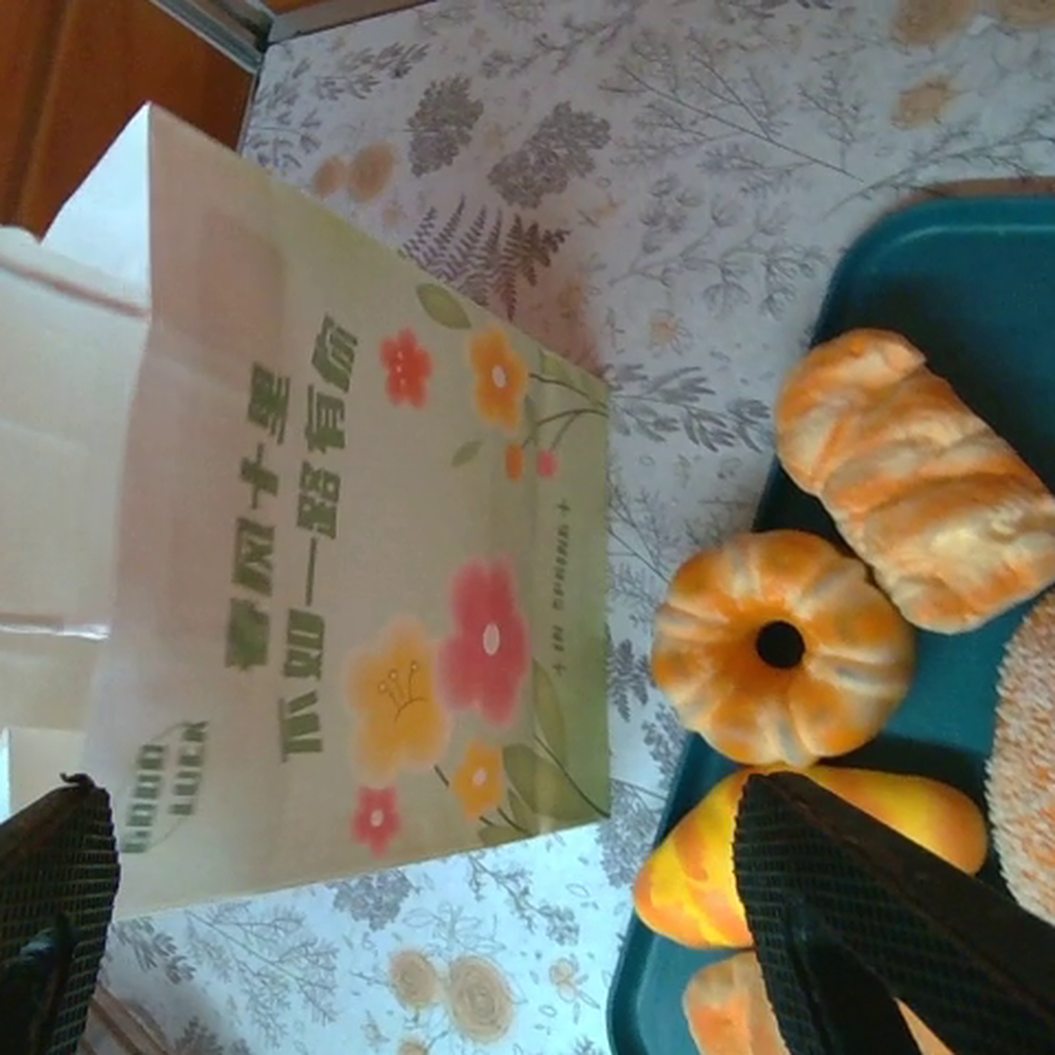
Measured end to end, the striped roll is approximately 10.8 centimeters.
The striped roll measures 5.7 centimeters across.
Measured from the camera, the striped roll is 28.3 centimeters away.
